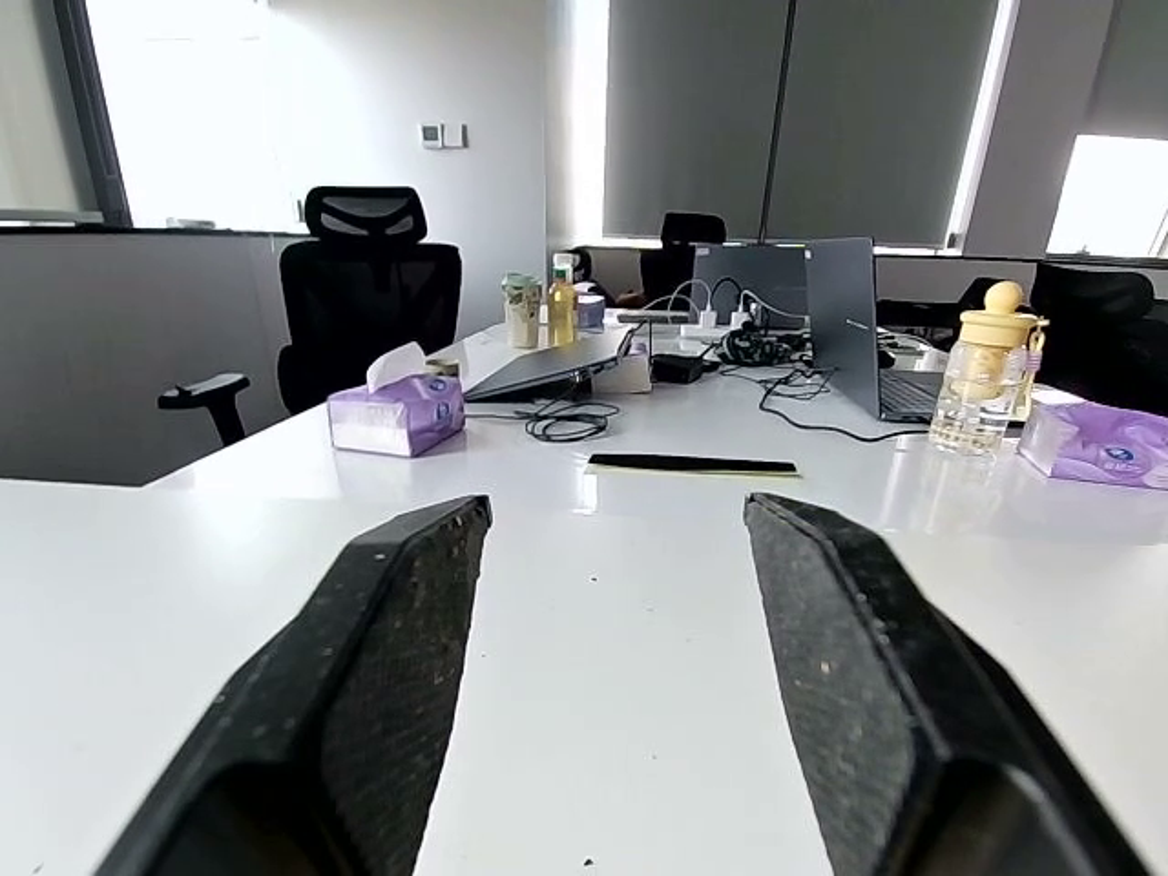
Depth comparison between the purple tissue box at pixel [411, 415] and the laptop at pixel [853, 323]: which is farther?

The farther one is the laptop.

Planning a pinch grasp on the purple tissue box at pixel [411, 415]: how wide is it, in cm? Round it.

Probably around 8 cm.

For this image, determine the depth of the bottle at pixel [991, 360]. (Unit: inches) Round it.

Looks like 24 in.

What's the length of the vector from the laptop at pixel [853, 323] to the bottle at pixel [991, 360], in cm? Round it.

Best guess: 21 cm.

